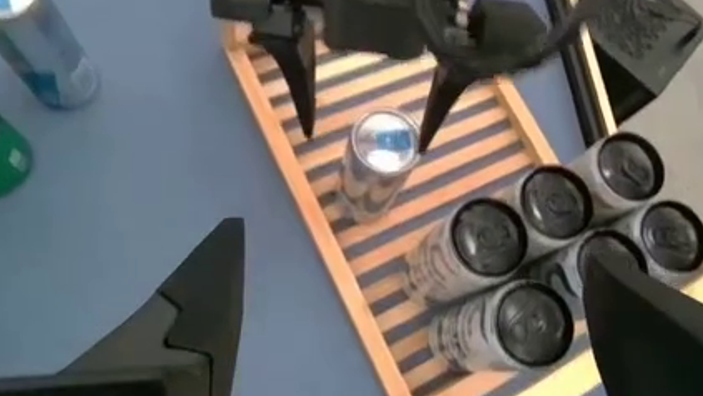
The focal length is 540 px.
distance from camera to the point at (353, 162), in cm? about 39.0 cm
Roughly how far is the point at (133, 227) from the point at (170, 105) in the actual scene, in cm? about 11.7 cm
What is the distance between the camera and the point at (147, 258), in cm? about 46.5 cm
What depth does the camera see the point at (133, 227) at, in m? about 0.472 m
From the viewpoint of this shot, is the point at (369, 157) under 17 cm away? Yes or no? no
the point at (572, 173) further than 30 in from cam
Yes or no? no
